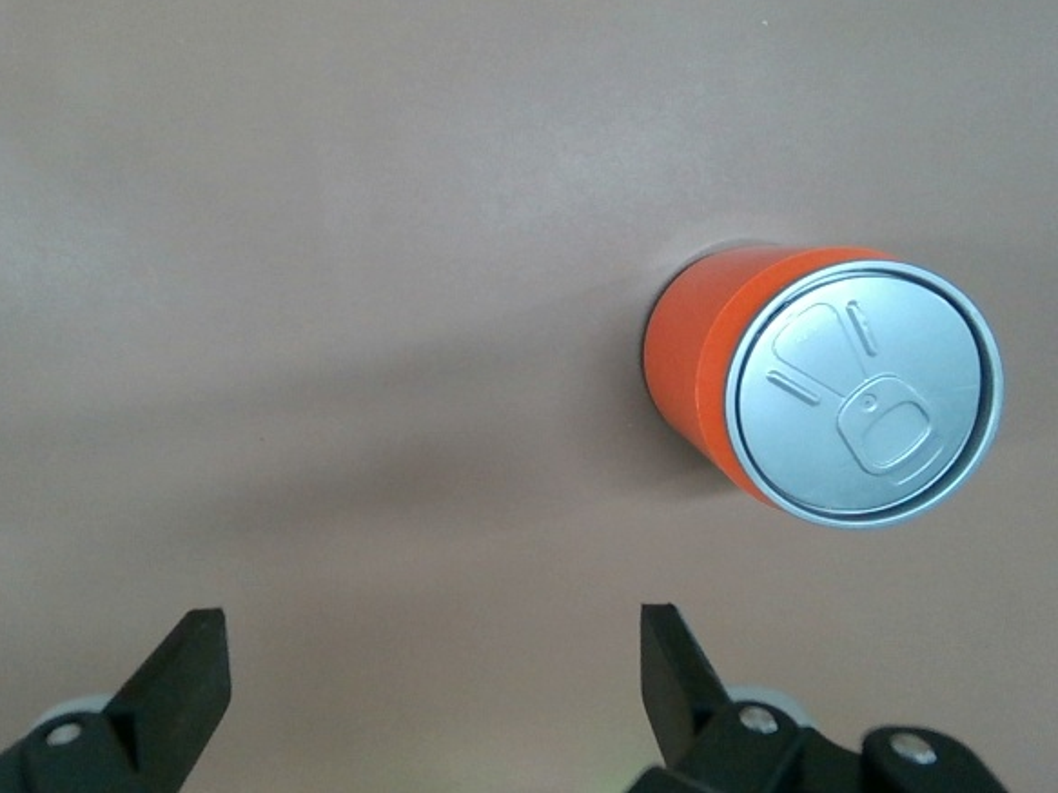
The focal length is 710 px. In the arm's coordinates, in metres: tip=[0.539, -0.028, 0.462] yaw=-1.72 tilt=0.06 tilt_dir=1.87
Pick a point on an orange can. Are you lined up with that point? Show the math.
Orange can: at (833, 374)
Going straight down, the gripper lands at: (492, 352)
Gap right in the image: about 0.212 m
Gap up in the image: about 0.011 m (as if seen from straight overhead; perspective puts the point's pixel below the landing spot)
Image right, in the arm's axes = (cos(yaw), sin(yaw)) = (cos(-1.72), sin(-1.72)) = (-0.149, -0.989)
Image up, in the arm's axes = (-sin(yaw), cos(yaw)) = (0.989, -0.149)
Move = gap right * image right + gap up * image up = 0.212 * (-0.149, -0.989) + 0.011 * (0.989, -0.149) = (-0.021, -0.211) m
New position = tip + move = (0.539, -0.028) + (-0.021, -0.211) = (0.518, -0.239) m
Distance to move = sqrt((-0.021)^2 + (-0.211)^2) = 0.212 m
Lined up (within 0.02 m)? 0.212 >= 0.02, so no
